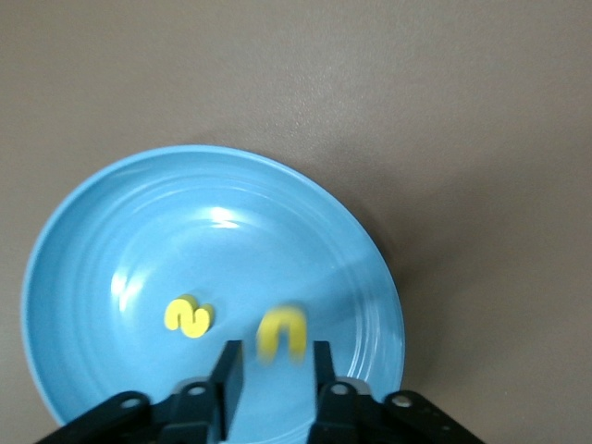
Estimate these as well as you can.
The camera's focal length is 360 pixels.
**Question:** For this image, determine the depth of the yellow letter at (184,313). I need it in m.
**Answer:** 0.195 metres.

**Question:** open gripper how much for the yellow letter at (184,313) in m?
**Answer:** 0.018 metres.

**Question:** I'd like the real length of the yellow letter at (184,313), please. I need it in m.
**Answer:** 0.025 metres.

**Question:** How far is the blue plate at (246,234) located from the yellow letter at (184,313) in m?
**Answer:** 0.056 metres.

